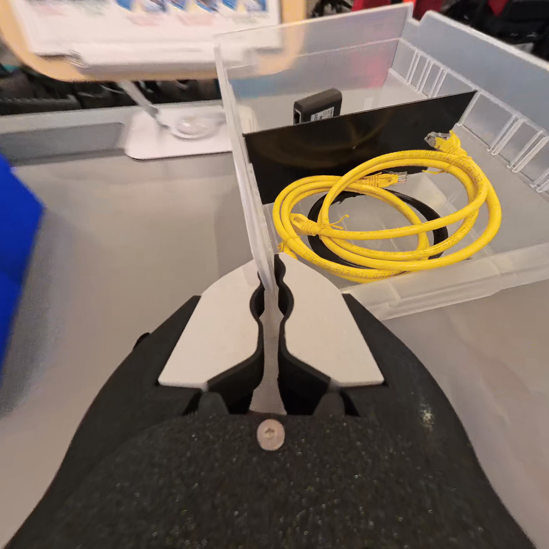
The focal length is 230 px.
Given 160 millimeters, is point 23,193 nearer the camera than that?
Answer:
Nope
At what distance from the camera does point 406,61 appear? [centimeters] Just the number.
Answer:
25.3
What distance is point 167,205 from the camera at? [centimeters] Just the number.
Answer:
32.8
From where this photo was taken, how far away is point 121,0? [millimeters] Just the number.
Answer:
251
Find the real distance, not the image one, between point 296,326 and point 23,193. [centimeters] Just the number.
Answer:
39.5
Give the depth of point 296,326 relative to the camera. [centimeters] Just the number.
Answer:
8.0
